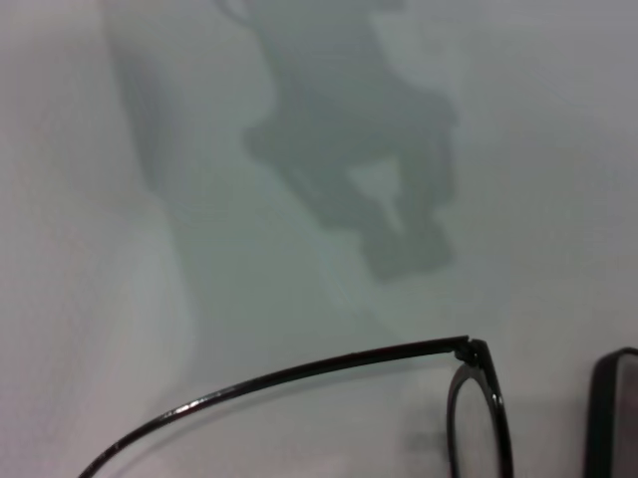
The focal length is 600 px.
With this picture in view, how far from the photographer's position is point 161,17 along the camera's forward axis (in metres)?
0.27

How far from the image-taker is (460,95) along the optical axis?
0.29 metres

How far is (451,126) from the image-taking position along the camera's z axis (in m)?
0.28

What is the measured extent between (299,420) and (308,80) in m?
0.15

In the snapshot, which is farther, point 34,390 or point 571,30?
point 571,30

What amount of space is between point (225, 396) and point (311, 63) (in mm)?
153

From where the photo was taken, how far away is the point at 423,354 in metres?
0.24

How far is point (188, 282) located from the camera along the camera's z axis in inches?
9.09

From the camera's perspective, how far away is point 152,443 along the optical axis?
0.686 feet

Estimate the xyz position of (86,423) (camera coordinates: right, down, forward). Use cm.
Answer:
(-8.1, 6.2, 20.7)

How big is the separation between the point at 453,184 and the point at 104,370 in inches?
6.42

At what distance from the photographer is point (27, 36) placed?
0.824ft

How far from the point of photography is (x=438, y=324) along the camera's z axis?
0.809ft

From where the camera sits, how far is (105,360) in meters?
0.21

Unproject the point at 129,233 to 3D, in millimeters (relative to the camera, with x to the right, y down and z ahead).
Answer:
(-75, -3, 233)

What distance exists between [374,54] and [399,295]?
118 mm

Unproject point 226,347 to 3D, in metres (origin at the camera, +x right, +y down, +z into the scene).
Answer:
(-0.037, 0.040, 0.226)

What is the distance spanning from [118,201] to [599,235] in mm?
211

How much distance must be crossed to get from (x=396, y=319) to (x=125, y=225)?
0.369 feet

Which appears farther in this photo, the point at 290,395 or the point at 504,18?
the point at 504,18
